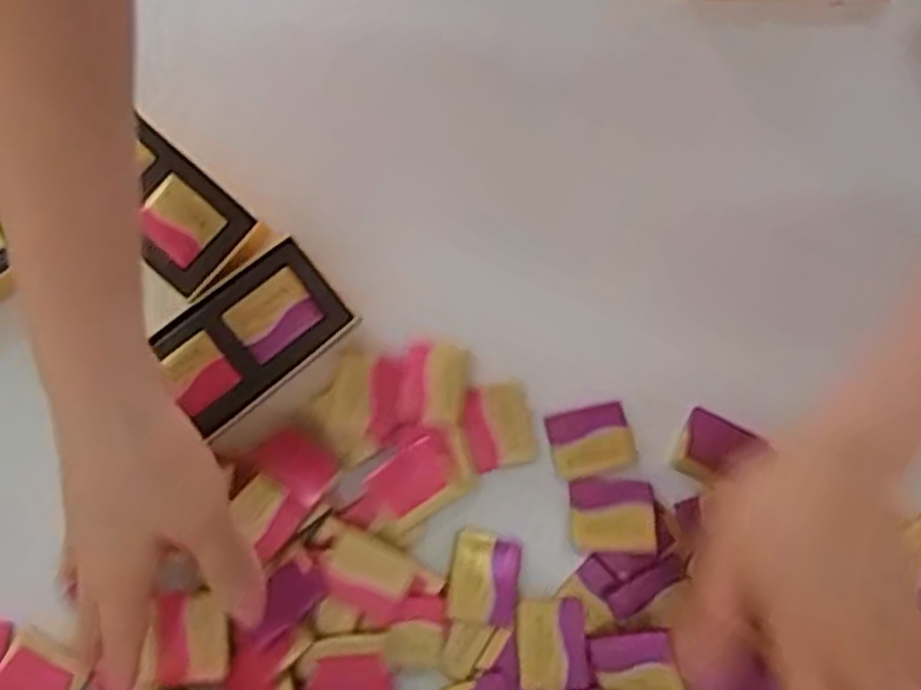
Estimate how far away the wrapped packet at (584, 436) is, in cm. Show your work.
Edges: (550, 450), (632, 432)
Actual size ≈ 4.2 cm
Size in the image = sqrt((632 - 550)^2 + (450 - 432)^2) = 84 px
Focal length ≈ 860 px
Distance = focal length * actual size / size in the image = 860 * 4.2 / 84 = 43.0 cm
